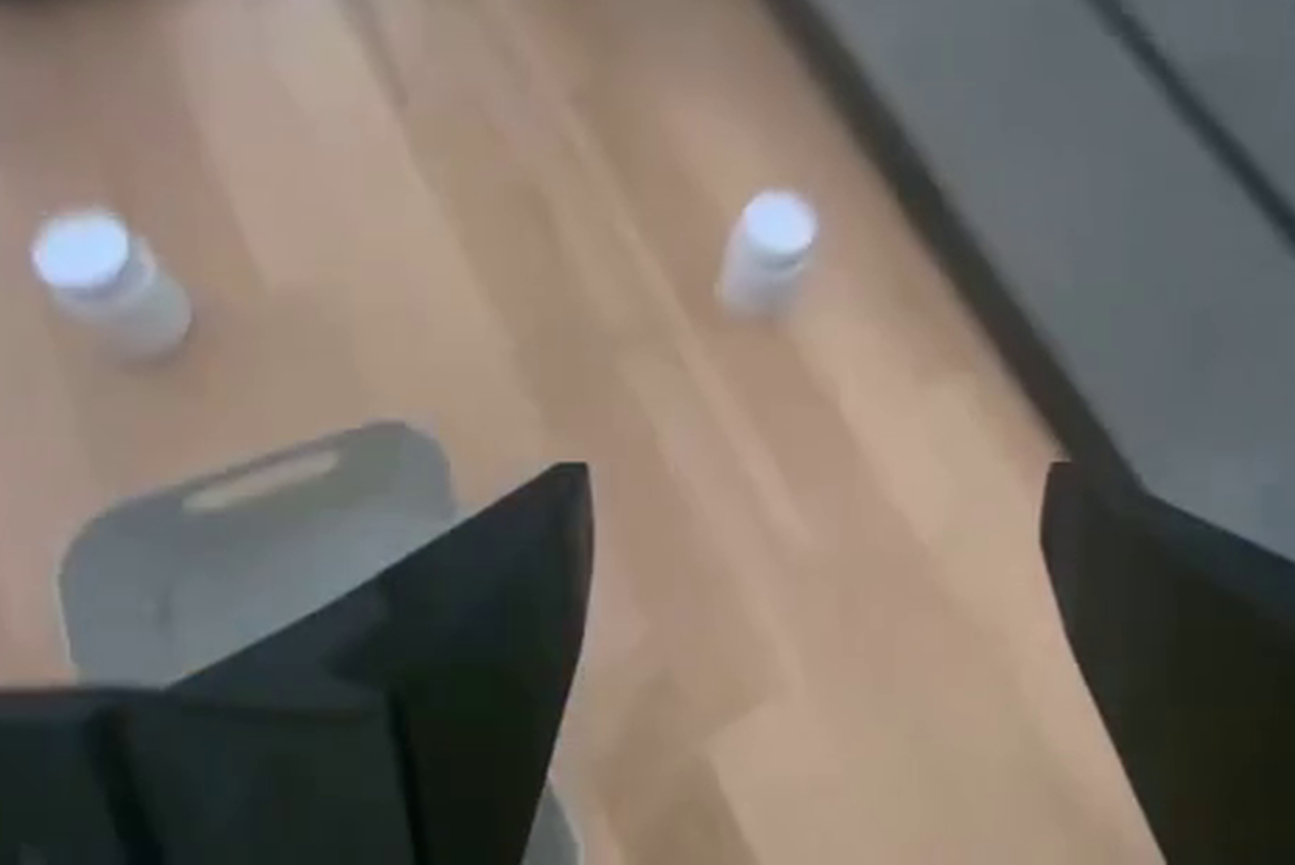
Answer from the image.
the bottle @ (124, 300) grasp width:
4.3 cm
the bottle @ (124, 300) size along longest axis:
7.7 cm
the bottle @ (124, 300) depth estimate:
39.4 cm
